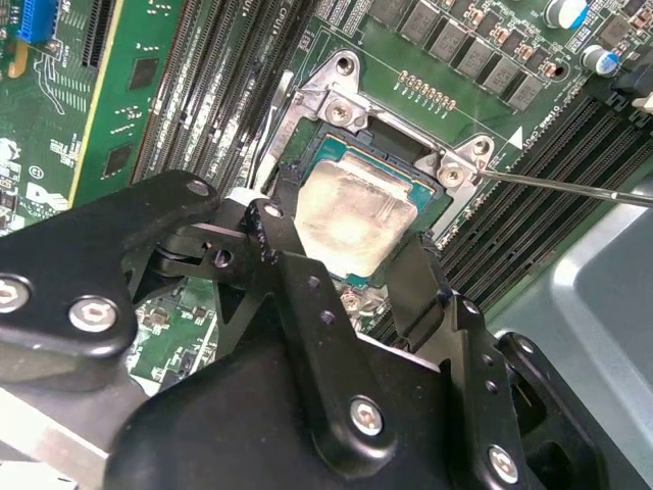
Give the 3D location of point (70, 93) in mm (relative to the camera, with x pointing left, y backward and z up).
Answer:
(84, -133, 50)

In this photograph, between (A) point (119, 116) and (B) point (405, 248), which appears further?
(B) point (405, 248)

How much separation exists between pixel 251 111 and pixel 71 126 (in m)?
0.064

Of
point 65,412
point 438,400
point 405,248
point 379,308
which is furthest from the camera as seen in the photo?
point 379,308

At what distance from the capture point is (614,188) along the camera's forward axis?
0.497 feet

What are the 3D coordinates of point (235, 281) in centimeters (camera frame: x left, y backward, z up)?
(2.4, -10.7, -1.0)

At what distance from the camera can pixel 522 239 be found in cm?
16.4

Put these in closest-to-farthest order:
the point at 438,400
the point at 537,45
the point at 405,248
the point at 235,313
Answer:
the point at 438,400 → the point at 235,313 → the point at 537,45 → the point at 405,248

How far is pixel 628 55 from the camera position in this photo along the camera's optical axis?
0.124m

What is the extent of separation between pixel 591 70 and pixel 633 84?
17 mm

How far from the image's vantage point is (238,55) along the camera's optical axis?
12.5cm

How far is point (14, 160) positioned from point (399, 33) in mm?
142

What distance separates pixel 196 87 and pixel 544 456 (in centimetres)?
14.0

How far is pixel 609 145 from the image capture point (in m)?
0.141

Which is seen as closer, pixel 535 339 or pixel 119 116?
pixel 119 116

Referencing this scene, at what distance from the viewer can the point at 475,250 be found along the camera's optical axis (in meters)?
0.167

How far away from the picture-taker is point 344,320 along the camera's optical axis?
8.1 centimetres

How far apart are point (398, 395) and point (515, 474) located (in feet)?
0.075

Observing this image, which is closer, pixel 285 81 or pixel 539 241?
pixel 285 81

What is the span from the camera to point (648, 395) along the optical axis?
0.124m

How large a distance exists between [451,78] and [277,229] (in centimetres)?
7.7

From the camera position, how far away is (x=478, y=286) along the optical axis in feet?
0.583

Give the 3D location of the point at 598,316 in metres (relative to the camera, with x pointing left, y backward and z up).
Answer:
(-0.102, -0.150, -0.028)
